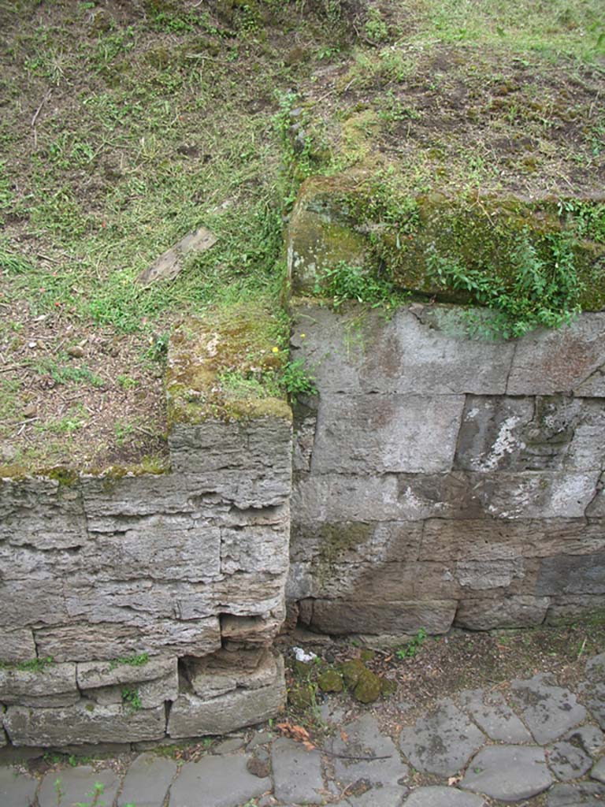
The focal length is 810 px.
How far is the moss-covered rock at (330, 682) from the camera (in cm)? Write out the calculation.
Opposite edges: (317, 680), (343, 680)
Actual size: about 15.1 cm
Apparent size = 343 - 317 = 26 px
Depth = focal length * actual size / apparent size = 810 * 15.1 / 26 = 470.4 cm
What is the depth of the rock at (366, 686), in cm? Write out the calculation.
Opposite edges: (366, 669), (366, 704)
Actual size: about 19.8 cm
Apparent size = 704 - 669 = 35 px
Depth = focal length * actual size / apparent size = 810 * 19.8 / 35 = 458.2 cm
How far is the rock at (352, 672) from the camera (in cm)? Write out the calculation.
Opposite edges: (363, 662), (345, 684)
Actual size: about 16.4 cm
Apparent size = sqrt((363 - 345)^2 + (684 - 662)^2) = 28 px
Depth = focal length * actual size / apparent size = 810 * 16.4 / 28 = 474.4 cm
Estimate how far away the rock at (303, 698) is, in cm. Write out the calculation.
Opposite edges: (287, 697), (315, 697)
Actual size: about 15.8 cm
Apparent size = 315 - 287 = 28 px
Depth = focal length * actual size / apparent size = 810 * 15.8 / 28 = 457.1 cm
